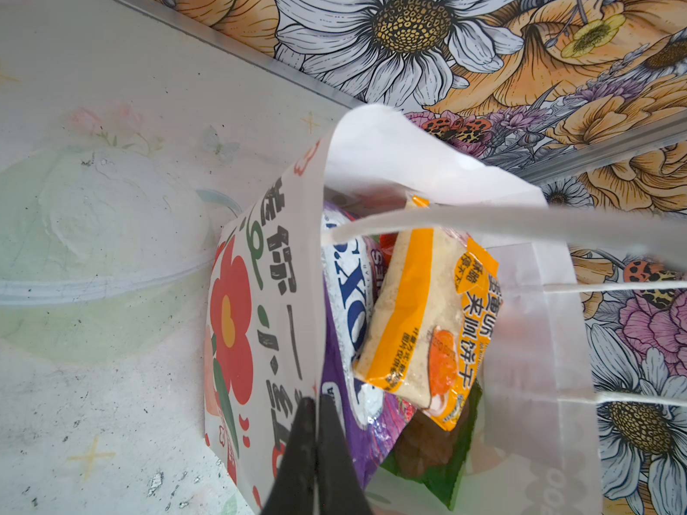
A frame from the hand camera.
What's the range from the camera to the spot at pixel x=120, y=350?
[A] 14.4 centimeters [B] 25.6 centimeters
[B] 25.6 centimeters
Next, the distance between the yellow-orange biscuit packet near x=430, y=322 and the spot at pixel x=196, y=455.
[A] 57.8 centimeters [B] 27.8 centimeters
[B] 27.8 centimeters
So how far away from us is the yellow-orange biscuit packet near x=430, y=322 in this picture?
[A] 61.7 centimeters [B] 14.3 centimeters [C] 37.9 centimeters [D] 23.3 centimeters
[B] 14.3 centimeters
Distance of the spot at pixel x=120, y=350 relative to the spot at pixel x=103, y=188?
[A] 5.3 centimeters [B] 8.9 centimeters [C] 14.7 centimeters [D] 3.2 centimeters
[C] 14.7 centimeters
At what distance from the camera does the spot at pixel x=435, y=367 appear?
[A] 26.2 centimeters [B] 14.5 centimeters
[B] 14.5 centimeters
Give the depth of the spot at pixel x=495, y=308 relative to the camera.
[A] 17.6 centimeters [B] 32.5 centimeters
[A] 17.6 centimeters
